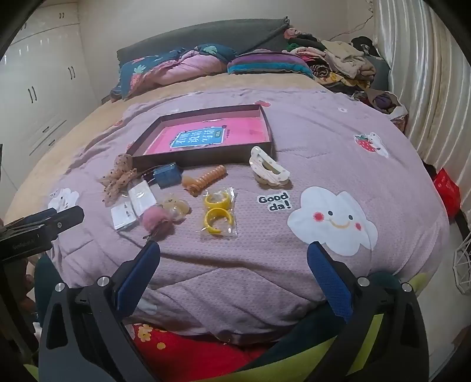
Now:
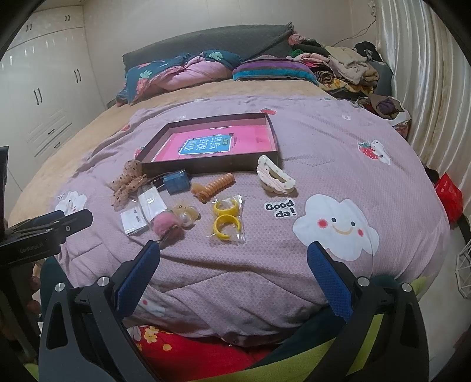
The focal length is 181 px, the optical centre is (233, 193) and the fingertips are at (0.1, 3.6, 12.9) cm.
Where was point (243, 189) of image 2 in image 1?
[235, 182]
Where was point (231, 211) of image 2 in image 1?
[223, 204]
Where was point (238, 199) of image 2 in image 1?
[230, 192]
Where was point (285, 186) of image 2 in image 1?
[279, 178]
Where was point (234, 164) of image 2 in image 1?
[226, 156]
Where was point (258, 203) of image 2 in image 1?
[250, 196]
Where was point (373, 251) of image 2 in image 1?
[371, 246]
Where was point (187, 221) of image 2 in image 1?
[177, 215]
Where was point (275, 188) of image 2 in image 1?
[269, 180]
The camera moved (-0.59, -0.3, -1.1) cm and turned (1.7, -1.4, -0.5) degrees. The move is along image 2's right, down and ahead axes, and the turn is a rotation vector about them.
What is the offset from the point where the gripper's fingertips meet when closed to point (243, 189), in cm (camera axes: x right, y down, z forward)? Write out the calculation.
In image 1: (235, 182)
Lens distortion: small
Without the rotation = (235, 182) rotated by (-1.7, 1.4, 0.5) degrees = (239, 187)
Shift in x = 239 − 243 = -4 px, too small to triangulate
Depth ≈ 30.7 cm
Right of the camera = (x − centre x) × depth ÷ focal length = (243 − 233) × 30.7 ÷ 181 = 1.7 cm
Down from the camera = (y − centre y) × depth ÷ focal length = (189 − 193) × 30.7 ÷ 181 = -0.7 cm
Offset = (right, down, depth) − fingertips = (1.7, -0.7, 30.7) − (0.1, 3.6, 12.9) = (1.6, -4.3, 17.8) cm
Is that point where the fingertips would close? no
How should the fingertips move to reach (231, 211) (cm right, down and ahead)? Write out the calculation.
In image 1: (223, 204)
Lens distortion: small
Without the rotation = (223, 204) rotated by (-1.7, 1.4, 0.5) degrees = (227, 209)
Shift in x = 227 − 231 = -4 px, too small to triangulate
Depth ≈ 26.1 cm
Right of the camera = (x − centre x) × depth ÷ focal length = (231 − 233) × 26.1 ÷ 181 = -0.3 cm
Down from the camera = (y − centre y) × depth ÷ focal length = (211 − 193) × 26.1 ÷ 181 = 2.6 cm
Offset = (right, down, depth) − fingertips = (-0.3, 2.6, 26.1) − (0.1, 3.6, 12.9) = (-0.4, -1.0, 13.2) cm
Is that point where the fingertips would close? no
